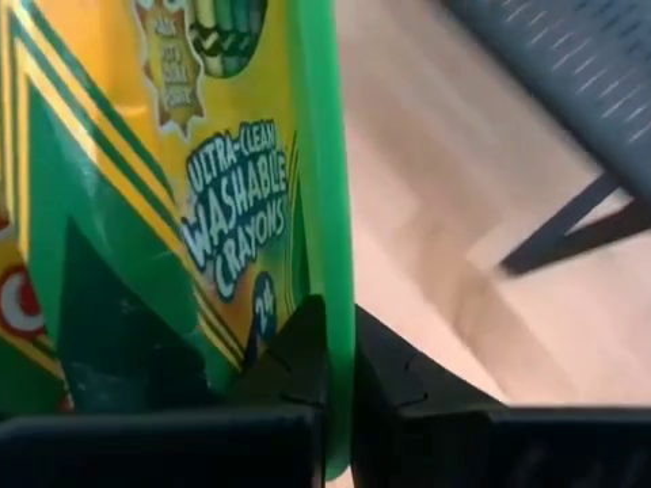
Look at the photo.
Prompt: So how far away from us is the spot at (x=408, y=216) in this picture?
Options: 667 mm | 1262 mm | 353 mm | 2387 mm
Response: 353 mm

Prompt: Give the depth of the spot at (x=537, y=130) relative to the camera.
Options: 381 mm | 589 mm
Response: 381 mm

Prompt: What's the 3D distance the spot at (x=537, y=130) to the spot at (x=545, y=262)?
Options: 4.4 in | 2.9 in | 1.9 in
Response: 4.4 in

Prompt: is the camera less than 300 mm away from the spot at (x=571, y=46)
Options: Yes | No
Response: Yes

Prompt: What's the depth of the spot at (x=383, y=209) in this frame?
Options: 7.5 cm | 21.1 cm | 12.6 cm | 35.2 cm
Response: 35.2 cm

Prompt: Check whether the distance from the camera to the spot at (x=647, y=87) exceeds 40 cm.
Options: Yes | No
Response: No

